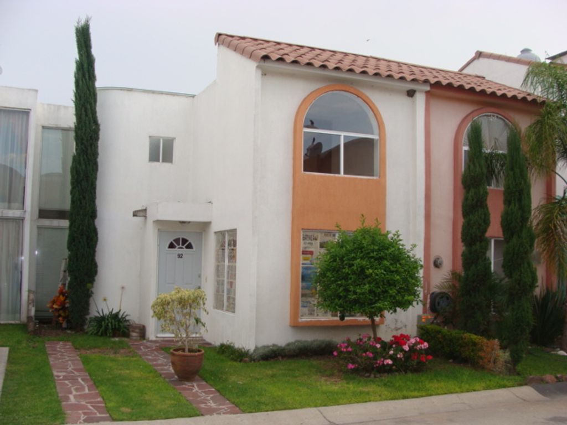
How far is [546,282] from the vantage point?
542 inches

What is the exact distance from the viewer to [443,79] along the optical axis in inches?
512

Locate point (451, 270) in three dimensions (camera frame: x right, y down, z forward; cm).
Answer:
(356, 122, 1282)

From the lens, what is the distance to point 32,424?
711cm

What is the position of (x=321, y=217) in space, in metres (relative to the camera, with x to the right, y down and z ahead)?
(0.75, 0.10, 11.79)

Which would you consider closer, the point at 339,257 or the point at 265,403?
the point at 265,403

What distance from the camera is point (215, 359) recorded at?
11273 millimetres

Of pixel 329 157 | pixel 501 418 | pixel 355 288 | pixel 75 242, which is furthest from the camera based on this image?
pixel 75 242

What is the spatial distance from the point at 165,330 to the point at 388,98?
258 inches

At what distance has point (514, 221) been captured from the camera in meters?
10.5

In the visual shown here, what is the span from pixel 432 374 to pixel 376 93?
571 cm

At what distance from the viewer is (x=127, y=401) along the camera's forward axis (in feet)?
27.1

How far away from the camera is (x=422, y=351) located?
10.6 metres

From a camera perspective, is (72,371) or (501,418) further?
(72,371)

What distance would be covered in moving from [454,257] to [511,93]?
3906 mm

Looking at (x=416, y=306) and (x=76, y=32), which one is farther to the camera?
(x=76, y=32)

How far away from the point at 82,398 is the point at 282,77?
6822mm

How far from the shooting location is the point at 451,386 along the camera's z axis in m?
9.44

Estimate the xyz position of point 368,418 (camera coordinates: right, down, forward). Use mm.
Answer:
(1129, 2740, 8047)

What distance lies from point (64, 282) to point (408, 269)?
9010mm

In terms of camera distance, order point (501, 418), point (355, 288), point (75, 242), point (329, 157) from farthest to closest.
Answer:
point (75, 242)
point (329, 157)
point (355, 288)
point (501, 418)

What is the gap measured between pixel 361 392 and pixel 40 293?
388 inches

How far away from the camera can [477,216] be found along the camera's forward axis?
11.5 metres
